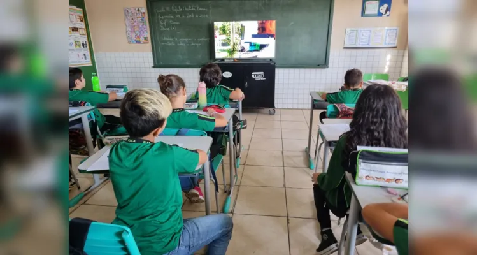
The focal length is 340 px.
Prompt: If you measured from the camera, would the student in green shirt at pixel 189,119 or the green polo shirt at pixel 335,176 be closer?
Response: the green polo shirt

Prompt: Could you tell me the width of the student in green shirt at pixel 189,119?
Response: around 0.38 m

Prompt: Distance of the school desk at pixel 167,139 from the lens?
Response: around 2.03 m

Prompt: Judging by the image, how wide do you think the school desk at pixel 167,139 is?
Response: around 0.52 m

